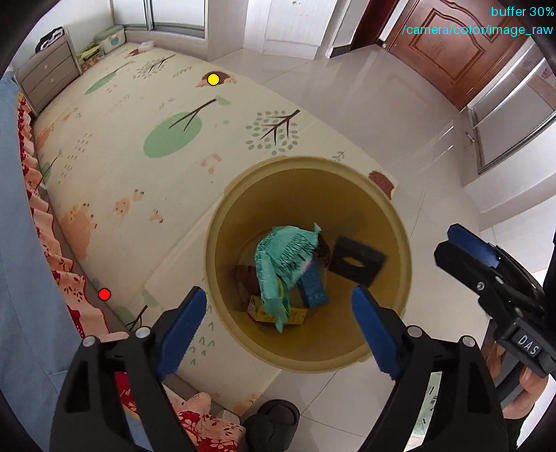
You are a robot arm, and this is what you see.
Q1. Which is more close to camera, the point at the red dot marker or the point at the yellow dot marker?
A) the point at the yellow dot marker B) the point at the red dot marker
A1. B) the point at the red dot marker

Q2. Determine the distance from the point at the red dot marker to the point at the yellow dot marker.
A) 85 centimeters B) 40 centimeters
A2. A) 85 centimeters

